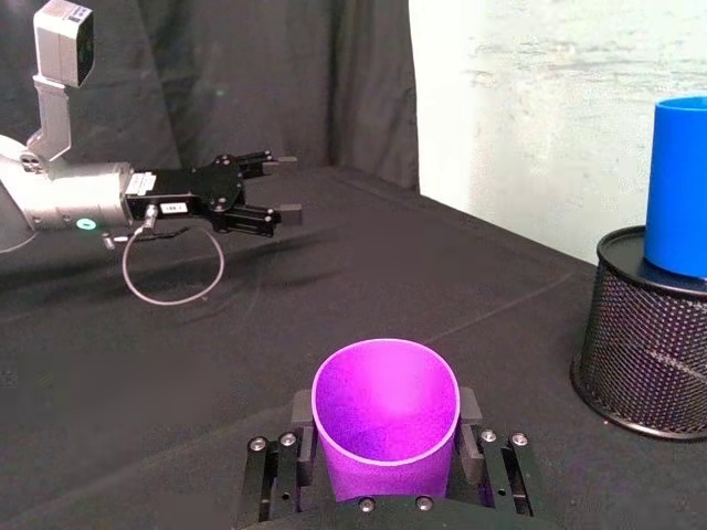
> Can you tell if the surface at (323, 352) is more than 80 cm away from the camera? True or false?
False.
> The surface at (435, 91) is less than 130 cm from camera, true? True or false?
True.
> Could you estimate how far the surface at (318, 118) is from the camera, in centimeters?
86.4 cm.
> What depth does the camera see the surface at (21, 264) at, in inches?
22.2 in.
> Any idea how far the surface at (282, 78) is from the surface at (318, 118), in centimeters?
10.2 cm.
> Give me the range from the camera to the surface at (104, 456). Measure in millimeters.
270 mm.
